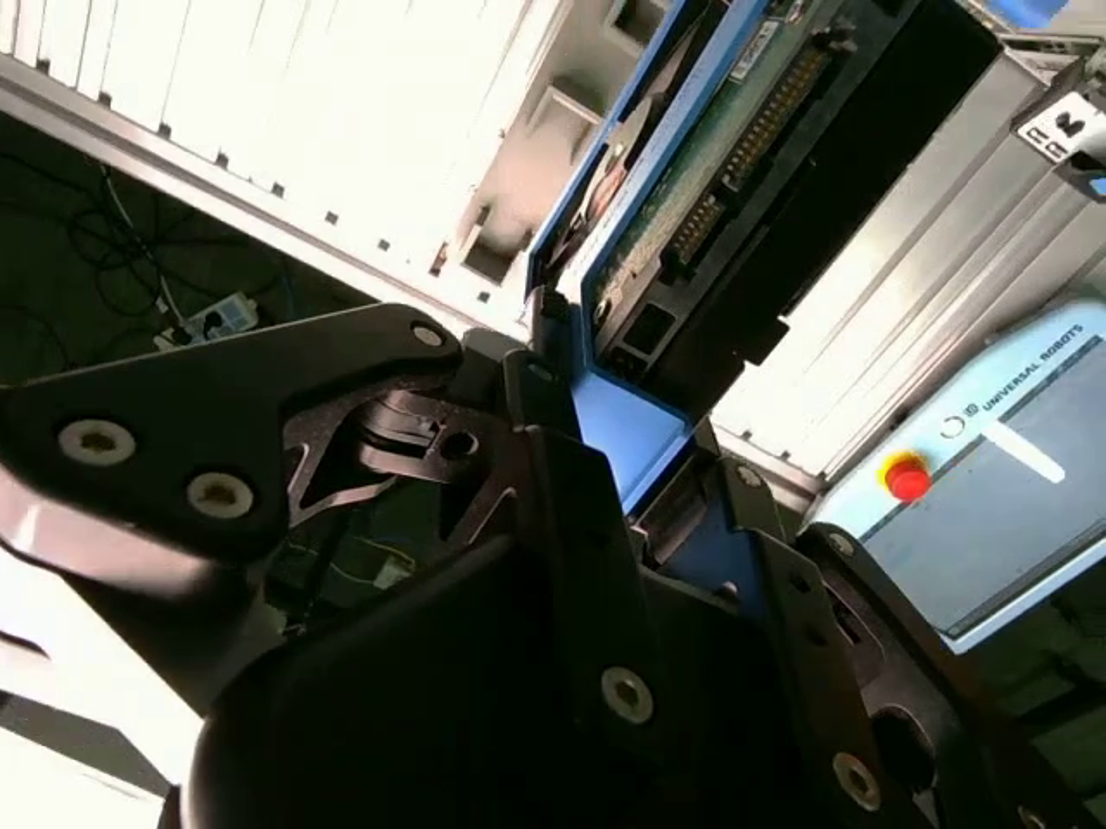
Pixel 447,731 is 17.3 inches above the tabletop.
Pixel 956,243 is 0.0 inches above the tabletop.
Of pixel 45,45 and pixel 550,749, pixel 45,45 is lower.
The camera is 18.8 inches above the tabletop.
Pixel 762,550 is 15.6 inches above the tabletop.
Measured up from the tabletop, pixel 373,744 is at 17.4 inches.
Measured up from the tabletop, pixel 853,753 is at 16.9 inches.
